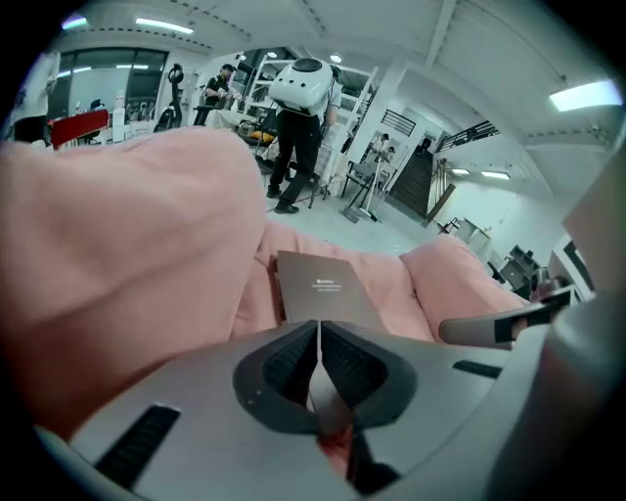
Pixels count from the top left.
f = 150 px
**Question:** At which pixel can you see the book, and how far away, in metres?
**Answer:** <318, 289>, 0.22 m

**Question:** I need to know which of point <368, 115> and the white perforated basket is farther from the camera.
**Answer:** I can't spot any white perforated basket.

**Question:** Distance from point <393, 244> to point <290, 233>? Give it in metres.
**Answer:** around 1.88 m

